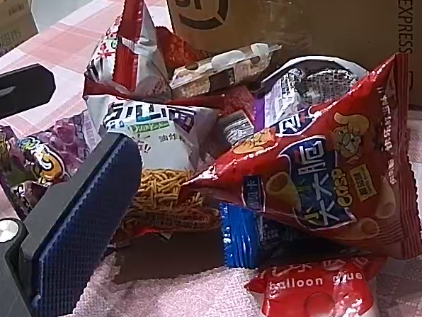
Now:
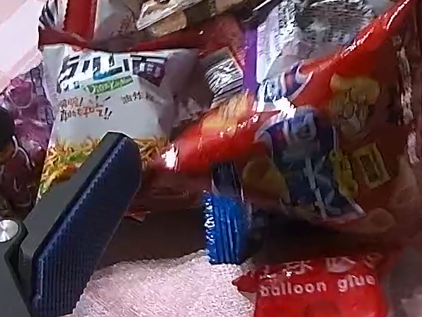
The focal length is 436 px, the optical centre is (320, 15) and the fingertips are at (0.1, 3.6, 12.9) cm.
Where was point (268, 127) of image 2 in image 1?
[288, 148]
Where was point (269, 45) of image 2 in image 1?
[274, 107]
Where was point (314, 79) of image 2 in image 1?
[321, 116]
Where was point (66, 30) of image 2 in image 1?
[114, 81]
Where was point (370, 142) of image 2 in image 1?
[361, 163]
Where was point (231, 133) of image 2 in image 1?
[259, 154]
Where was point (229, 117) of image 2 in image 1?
[255, 144]
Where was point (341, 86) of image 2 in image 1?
[341, 120]
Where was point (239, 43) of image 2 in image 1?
[251, 107]
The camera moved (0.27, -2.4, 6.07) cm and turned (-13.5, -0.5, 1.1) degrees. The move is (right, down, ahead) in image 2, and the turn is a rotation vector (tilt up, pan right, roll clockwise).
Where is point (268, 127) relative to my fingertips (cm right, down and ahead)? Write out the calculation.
In image 1: (288, 148)
Lens distortion: small
Corrected for the turn = (288, 148) rotated by (13.5, 0.5, -1.1) degrees = (295, 42)
Parallax in y = 42 - 127 = -85 px
Pixels from centre = 42 - 15 = 27 px
Depth = (focal length * move down - pixels from centre * move ahead) / parallax = (436 * (-2.4) - 27 * 6.07) / (-85) = (-1046.4 - 163.89) / (-85) = -1210.29 / (-85) = 14.2 cm
Right of the camera = (x - centre x) * depth / focal length = (268 - 320) * 14.2 / 436 = -1.7 cm
Down from the camera = (y - centre y) * depth / focal length = (127 - 15) * 14.2 / 436 = 3.6 cm
From the fingertips = (right, down, depth) - fingertips = (-1.7, 3.6, 14.2) - (0.1, 3.6, 12.9) = (-1.8, 0.0, 1.3) cm
Between the fingers? maybe
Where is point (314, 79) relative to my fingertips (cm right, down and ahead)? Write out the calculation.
In image 1: (321, 116)
Lens distortion: small
Corrected for the turn = (321, 116) rotated by (13.5, 0.5, -1.1) degrees = (326, 11)
Parallax in y = 11 - 79 = -68 px
Pixels from centre = 11 - 15 = -4 px
Depth = (focal length * move down - pixels from centre * move ahead) / parallax = (436 * (-2.4) - (-4) * 6.07) / (-68) = (-1046.4 - (-24.28)) / (-68) = -1022.12 / (-68) = 15.0 cm
Right of the camera = (x - centre x) * depth / focal length = (314 - 320) * 15.0 / 436 = -0.2 cm
Down from the camera = (y - centre y) * depth / focal length = (79 - 15) * 15.0 / 436 = 2.2 cm
From the fingertips = (right, down, depth) - fingertips = (-0.2, 2.2, 15.0) - (0.1, 3.6, 12.9) = (-0.3, -1.4, 2.1) cm
Between the fingers? no
